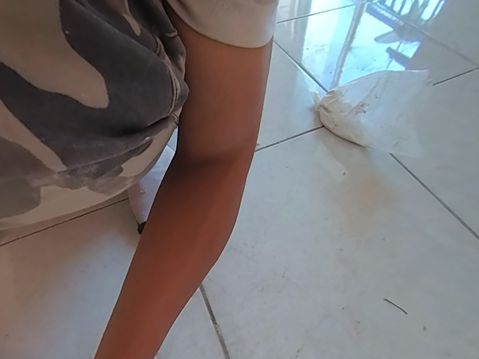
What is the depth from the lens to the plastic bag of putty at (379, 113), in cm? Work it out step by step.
Opposite edges: (313, 96), (426, 95)
True size parallel to the image plane ≈ 19.9 cm
Size in pixels = √((426 - 313)² + (96 - 95)²) = 113 px
Focal length ≈ 270 px
Depth = focal length · true size / size in pixels = 270 · 19.9 / 113 = 47.5 cm
